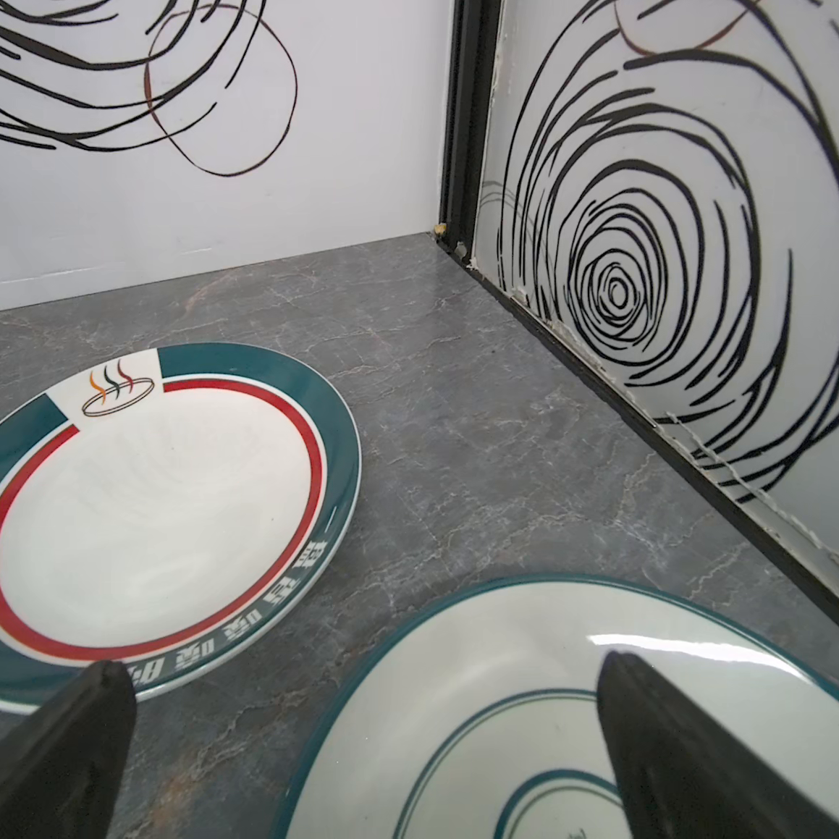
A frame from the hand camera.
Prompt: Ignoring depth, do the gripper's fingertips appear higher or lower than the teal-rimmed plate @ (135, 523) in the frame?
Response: Lower

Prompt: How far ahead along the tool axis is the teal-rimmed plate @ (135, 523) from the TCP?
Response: Around 12.0 cm

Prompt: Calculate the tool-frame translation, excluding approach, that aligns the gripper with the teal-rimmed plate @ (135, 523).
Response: 10.5 cm to the left / 6.4 cm down

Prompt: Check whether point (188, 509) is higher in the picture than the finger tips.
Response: Yes

